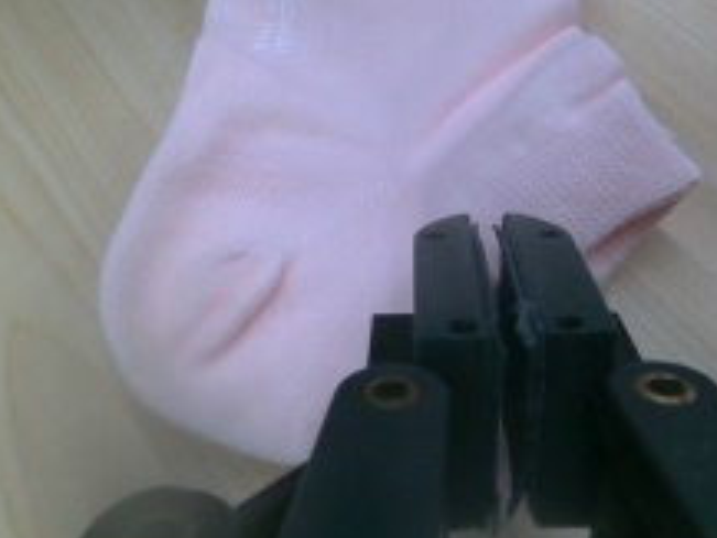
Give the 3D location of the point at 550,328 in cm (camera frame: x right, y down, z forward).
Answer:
(1.8, 0.6, 6.7)

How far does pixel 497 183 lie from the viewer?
110 millimetres

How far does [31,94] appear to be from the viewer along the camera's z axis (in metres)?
0.160

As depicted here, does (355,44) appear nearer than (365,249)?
No

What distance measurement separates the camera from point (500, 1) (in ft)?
0.482

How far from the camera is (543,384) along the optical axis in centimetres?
6.8

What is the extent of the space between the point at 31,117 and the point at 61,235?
33mm

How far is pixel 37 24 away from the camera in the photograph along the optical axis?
17.1 cm

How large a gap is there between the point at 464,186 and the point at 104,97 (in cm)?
8.6

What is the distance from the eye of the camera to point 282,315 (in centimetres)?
10.9

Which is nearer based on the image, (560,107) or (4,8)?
(560,107)

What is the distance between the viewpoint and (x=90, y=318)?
0.129m

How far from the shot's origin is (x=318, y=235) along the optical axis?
11.7 centimetres

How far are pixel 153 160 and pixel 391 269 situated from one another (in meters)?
0.053

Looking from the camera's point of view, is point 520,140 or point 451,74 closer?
point 520,140

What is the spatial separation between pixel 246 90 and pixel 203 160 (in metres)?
0.019

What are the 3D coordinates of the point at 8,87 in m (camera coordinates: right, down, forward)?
(-0.076, -0.040, 0.162)
